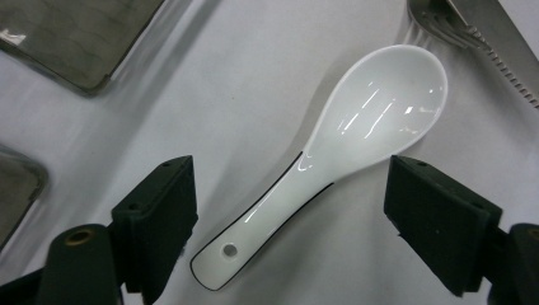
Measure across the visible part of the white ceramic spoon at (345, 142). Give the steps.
Physical size ≈ 13.5 cm
Opposite edges: (203, 285), (432, 56)
Size in the image = sqrt((432 - 203)^2 + (285 - 56)^2) = 324 px
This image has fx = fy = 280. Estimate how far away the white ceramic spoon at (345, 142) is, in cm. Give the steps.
Depth = focal length * physical size / size in the image = 280 * 13.5 / 324 = 11.7 cm
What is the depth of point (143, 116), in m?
0.13
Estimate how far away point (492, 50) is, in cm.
12.4
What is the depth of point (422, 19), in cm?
14.0
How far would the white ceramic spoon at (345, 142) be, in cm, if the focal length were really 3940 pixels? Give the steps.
Depth = focal length * physical size / size in the image = 3940 * 13.5 / 324 = 164.2 cm
